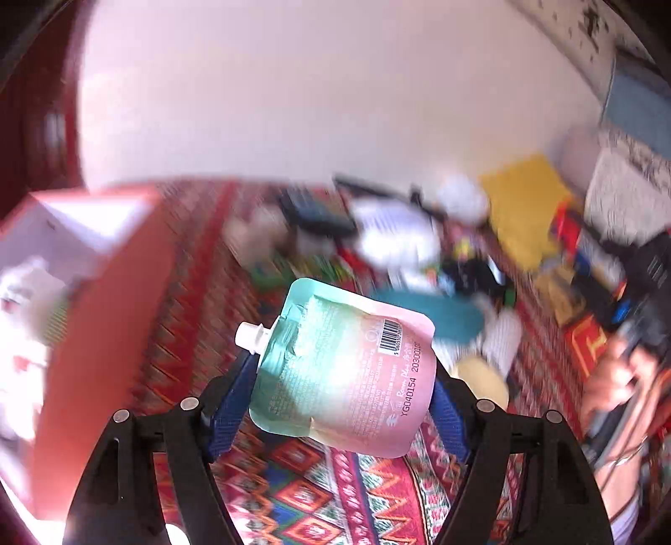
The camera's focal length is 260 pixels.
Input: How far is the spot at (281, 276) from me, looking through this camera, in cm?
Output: 32.7 cm
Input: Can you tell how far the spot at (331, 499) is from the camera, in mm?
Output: 162 mm
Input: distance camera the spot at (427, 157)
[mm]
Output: 635 mm
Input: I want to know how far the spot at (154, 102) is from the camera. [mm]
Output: 411 mm
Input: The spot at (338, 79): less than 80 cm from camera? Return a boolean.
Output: true
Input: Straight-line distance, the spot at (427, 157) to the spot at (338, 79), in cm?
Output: 32.4 cm
